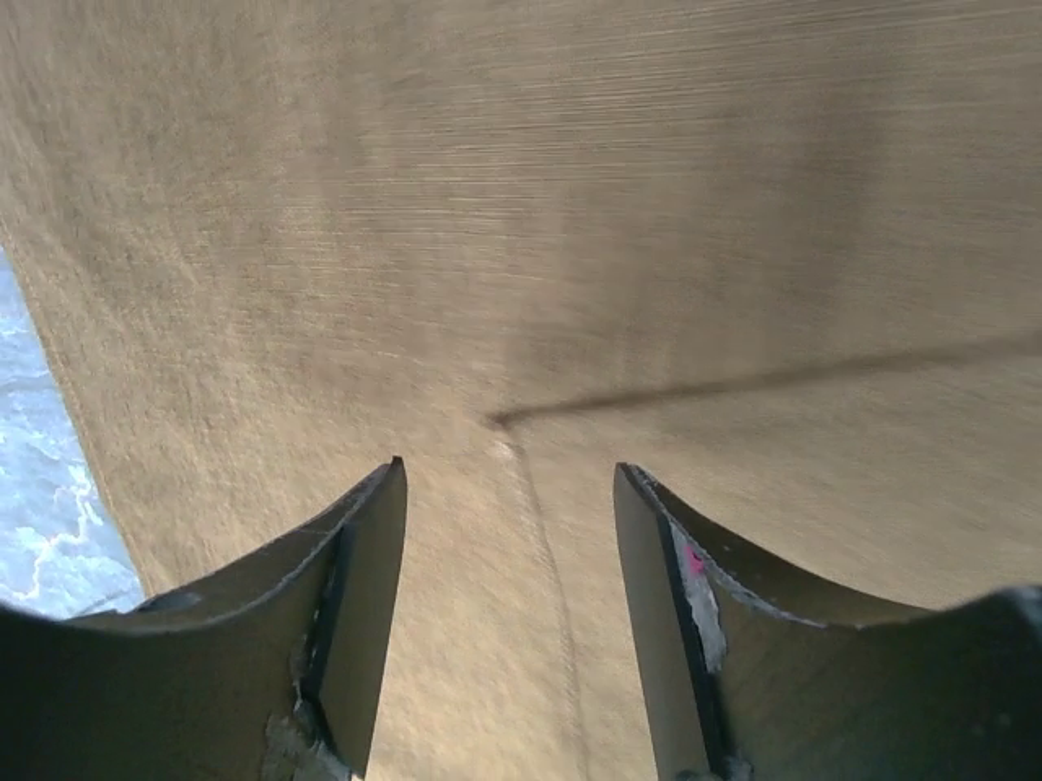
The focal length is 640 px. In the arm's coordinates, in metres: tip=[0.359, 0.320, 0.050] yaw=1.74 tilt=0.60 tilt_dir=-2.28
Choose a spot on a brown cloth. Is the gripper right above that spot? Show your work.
Brown cloth: at (523, 244)
Spot straight below the gripper: (560, 420)
Error right in the image ≈ -0.010 m
Error up in the image ≈ 0.048 m
Image right, in the arm's axes = (cos(yaw), sin(yaw)) = (cos(1.74), sin(1.74)) = (-0.168, 0.986)
Image up, in the arm's axes = (-sin(yaw), cos(yaw)) = (-0.986, -0.168)
Move = error right × image right + error up × image up = -0.010 × (-0.168, 0.986) + 0.048 × (-0.986, -0.168) = (-0.046, -0.018) m
Target = tip + move = (0.359, 0.320) + (-0.046, -0.018) = (0.313, 0.302) m
Length of the move = √((-0.046)² + (-0.018)²) = 0.049 m
Lined up (within 0.02 m)? 0.049 ≥ 0.02, so no
